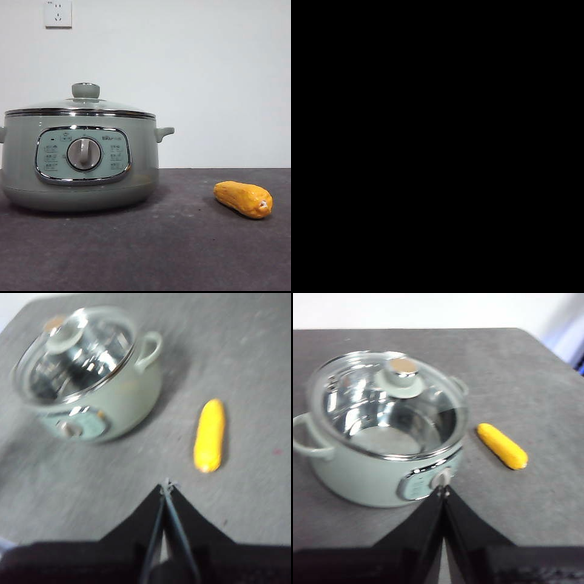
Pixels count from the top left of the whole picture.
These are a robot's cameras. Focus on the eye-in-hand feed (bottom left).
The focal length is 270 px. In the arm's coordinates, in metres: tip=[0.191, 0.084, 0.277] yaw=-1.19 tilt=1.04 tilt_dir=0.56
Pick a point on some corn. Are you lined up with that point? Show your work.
Corn: at (209, 435)
Spot straight below the gripper: (227, 583)
Error right in the picture ≈ 0.000 m
Error up in the picture ≈ 0.195 m
Picture right, in the arm's axes = (cos(yaw), sin(yaw)) = (cos(-1.19), sin(-1.19)) = (0.372, -0.928)
Picture up, in the arm's axes = (-sin(yaw), cos(yaw)) = (0.928, 0.372)
Move = error right × picture right + error up × picture up = 0.000 × (0.372, -0.928) + 0.195 × (0.928, 0.372) = (0.181, 0.073) m
Target = tip + move = (0.191, 0.084) + (0.181, 0.073) = (0.372, 0.157) m
Distance to move = √(0.181² + 0.073²) = 0.195 m
Lined up (within 0.02 m)? 0.195 ≥ 0.02, so no
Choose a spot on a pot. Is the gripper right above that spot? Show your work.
Pot: at (99, 389)
Spot straight below the gripper: (227, 583)
Error right in the picture ≈ -0.145 m
Error up in the picture ≈ 0.241 m
Picture right, in the arm's axes = (cos(yaw), sin(yaw)) = (cos(-1.19), sin(-1.19)) = (0.372, -0.928)
Picture up, in the arm's axes = (-sin(yaw), cos(yaw)) = (0.928, 0.372)
Move = error right × picture right + error up × picture up = -0.145 × (0.372, -0.928) + 0.241 × (0.928, 0.372) = (0.170, 0.224) m
Target = tip + move = (0.191, 0.084) + (0.170, 0.224) = (0.361, 0.308) m
Distance to move = √(0.170² + 0.224²) = 0.281 m
Lined up (within 0.02 m)? 0.281 ≥ 0.02, so no
